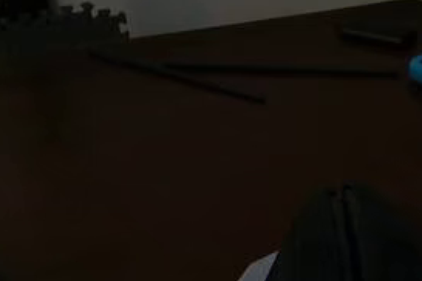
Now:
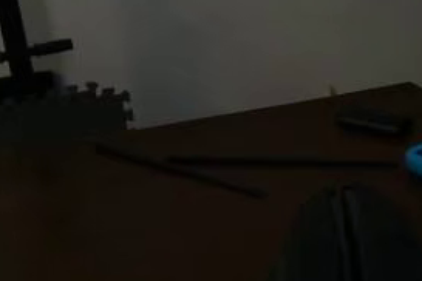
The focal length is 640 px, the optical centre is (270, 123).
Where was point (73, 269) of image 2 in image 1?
[67, 166]
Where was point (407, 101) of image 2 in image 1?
[411, 14]
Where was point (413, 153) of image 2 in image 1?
[417, 62]
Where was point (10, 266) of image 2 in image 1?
[3, 163]
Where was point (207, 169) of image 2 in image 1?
[206, 75]
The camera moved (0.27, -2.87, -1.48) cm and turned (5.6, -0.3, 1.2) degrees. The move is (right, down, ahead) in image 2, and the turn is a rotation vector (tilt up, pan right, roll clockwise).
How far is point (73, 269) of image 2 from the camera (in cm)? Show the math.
Match in image 1: (67, 166)
Lens distortion: small
With the camera's turn undone = (67, 166) rotated by (-5.6, 0.3, -1.2) degrees = (70, 234)
Parallax in y = 234 - 269 = -35 px
Pixels from centre = 234 - 123 = 111 px
Depth = (focal length × move down - pixels from centre × move ahead) / parallax = (640 × (-2.87) - 111 × (-1.48)) / (-35) = (-1836.8 - (-164.28)) / (-35) = -1672.52 / (-35) = 47.8 cm
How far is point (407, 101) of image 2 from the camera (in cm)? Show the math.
Match in image 1: (411, 14)
Lens distortion: small
With the camera's turn undone = (411, 14) rotated by (-5.6, 0.3, -1.2) degrees = (411, 75)
Parallax in y = 75 - 101 = -26 px
Pixels from centre = 75 - 123 = -48 px
Depth = (focal length × move down - pixels from centre × move ahead) / parallax = (640 × (-2.87) - (-48) × (-1.48)) / (-26) = (-1836.8 - 71.04) / (-26) = -1907.84 / (-26) = 73.4 cm
